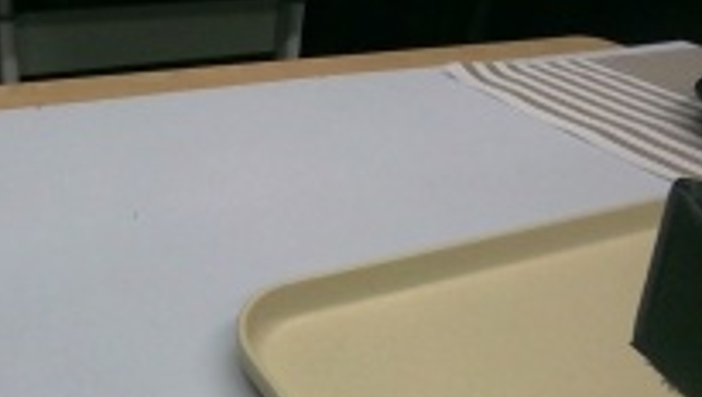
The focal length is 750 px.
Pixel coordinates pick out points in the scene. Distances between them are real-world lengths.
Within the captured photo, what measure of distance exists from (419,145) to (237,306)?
0.662ft

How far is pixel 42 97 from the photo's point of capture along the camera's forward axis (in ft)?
1.593

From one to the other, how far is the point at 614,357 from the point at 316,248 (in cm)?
12.3

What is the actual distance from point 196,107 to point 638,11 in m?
0.927

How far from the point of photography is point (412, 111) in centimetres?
50.3

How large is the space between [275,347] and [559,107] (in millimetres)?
348

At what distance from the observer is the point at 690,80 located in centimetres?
63.4

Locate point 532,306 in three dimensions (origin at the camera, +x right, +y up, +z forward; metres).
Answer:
(0.069, -0.043, 0.306)

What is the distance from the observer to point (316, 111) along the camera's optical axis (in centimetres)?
48.2

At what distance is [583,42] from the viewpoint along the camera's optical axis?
77.3 cm

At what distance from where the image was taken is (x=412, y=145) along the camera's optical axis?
1.476ft

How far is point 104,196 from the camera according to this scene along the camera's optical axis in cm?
34.3

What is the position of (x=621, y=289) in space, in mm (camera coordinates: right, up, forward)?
(110, -38, 330)

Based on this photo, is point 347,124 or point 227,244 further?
point 347,124

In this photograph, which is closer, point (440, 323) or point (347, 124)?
point (440, 323)

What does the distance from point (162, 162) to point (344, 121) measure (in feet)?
0.429

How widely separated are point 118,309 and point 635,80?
479 millimetres

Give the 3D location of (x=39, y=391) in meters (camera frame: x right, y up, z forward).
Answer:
(-0.099, -0.062, 0.223)

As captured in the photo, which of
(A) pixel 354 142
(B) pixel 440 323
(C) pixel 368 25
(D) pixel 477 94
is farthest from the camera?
(C) pixel 368 25

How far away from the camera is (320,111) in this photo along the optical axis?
1.583 ft

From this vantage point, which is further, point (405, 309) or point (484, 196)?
point (484, 196)

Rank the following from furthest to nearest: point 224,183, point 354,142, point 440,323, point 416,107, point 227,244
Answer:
point 416,107, point 354,142, point 224,183, point 227,244, point 440,323

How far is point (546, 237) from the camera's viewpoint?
0.346m
